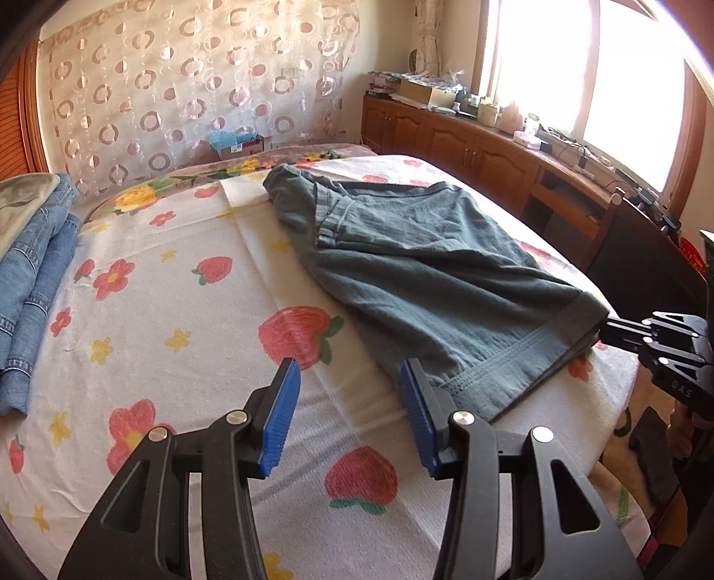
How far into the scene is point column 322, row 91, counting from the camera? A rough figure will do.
Roughly 1.51 metres

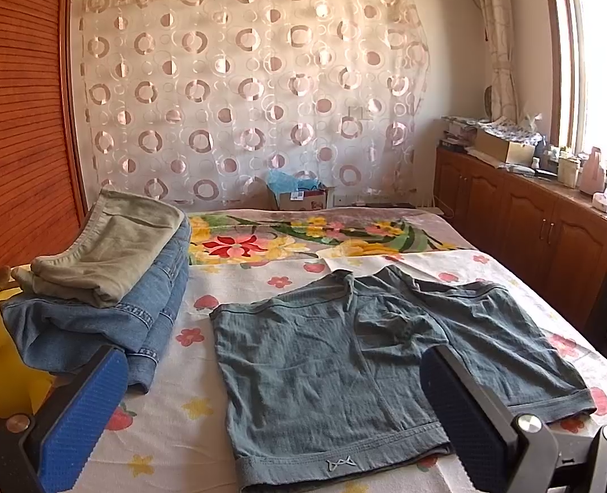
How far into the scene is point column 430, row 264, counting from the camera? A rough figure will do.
Roughly 0.56 metres

